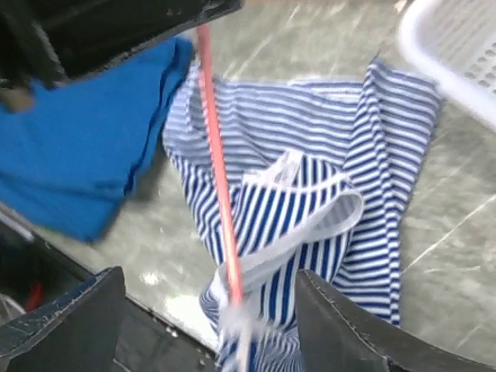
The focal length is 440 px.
What's the depth to the striped cloth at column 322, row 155? Answer in cm. No need to be exact. Digits only. -> 46
Looking at the image, how far left or right of the fingertips is the striped cloth? Answer in cm. No need to be exact. -> right by 11
you're the gripper. is the white basket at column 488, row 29 less than 57 cm from your fingertips? (Y/N) -> Y
